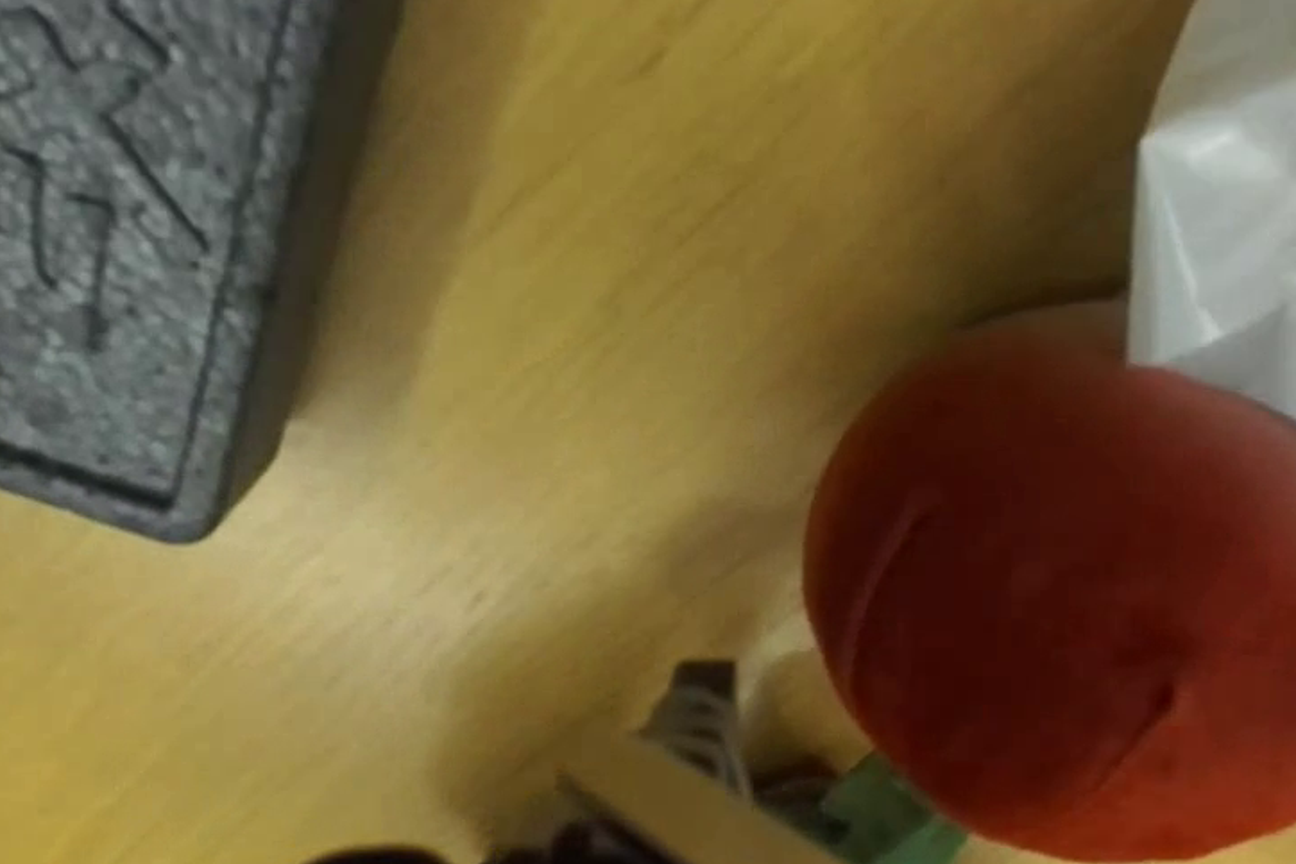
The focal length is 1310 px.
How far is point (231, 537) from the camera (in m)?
0.222
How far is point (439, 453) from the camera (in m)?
0.215
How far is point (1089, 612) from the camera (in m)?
0.157
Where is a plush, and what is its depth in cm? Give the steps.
Pixel: (1114, 569)
Endpoints: (1020, 846), (1186, 380)
Span in the image = √((1186 - 1020)² + (846 - 380)²) = 495 px
Physical span ≈ 6.4 cm
Distance = focal length · physical span / span in the image = 1310 · 6.4 / 495 = 16.9 cm
